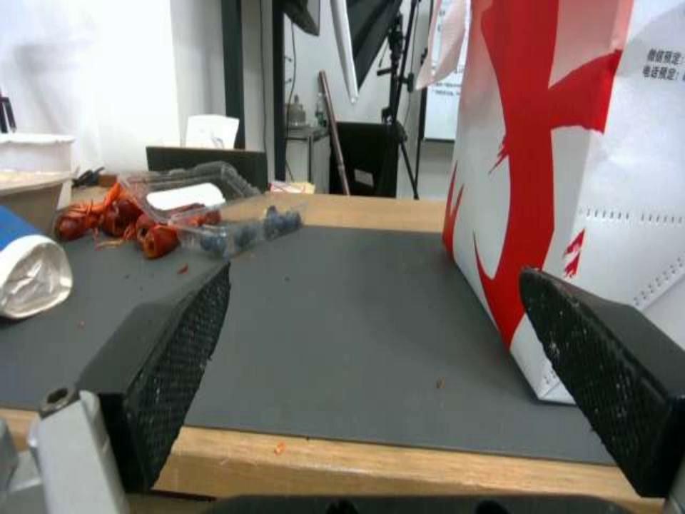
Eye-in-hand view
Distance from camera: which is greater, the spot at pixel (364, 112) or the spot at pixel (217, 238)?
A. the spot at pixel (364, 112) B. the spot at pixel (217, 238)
A.
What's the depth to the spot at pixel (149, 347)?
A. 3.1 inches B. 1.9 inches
A.
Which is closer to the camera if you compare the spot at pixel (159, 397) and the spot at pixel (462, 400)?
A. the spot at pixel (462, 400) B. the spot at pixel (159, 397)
B.
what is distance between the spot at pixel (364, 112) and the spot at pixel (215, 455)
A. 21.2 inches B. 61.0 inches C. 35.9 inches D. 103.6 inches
D.
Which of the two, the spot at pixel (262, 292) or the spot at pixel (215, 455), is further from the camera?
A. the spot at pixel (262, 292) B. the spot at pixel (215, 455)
A.
